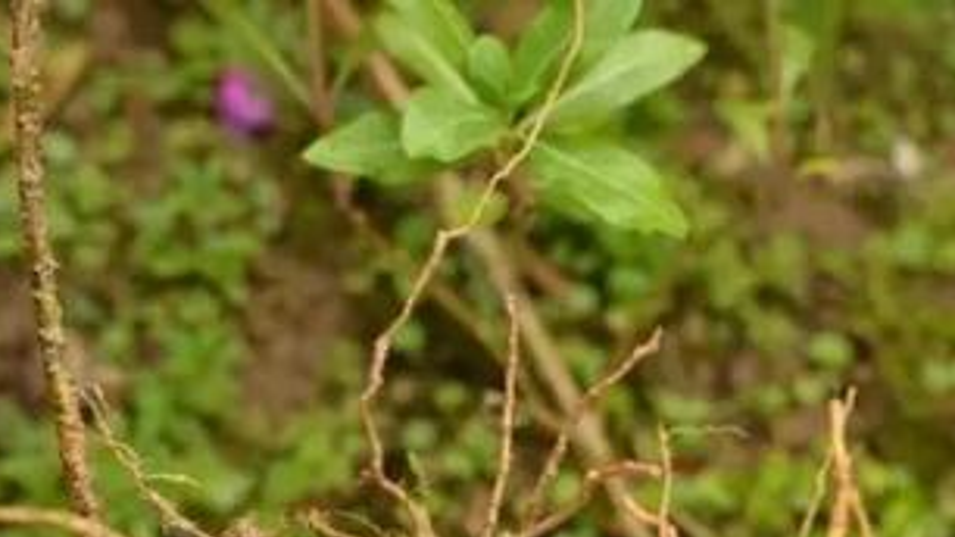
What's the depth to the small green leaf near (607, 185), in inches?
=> Approx. 23.9 in.
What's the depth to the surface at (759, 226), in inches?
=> Approx. 29.4 in.
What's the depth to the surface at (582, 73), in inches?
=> Approx. 24.2 in.
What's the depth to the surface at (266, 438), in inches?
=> Approx. 28.0 in.
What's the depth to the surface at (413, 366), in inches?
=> Approx. 28.6 in.
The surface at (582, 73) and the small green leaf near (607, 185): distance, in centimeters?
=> Approx. 2.3 cm.
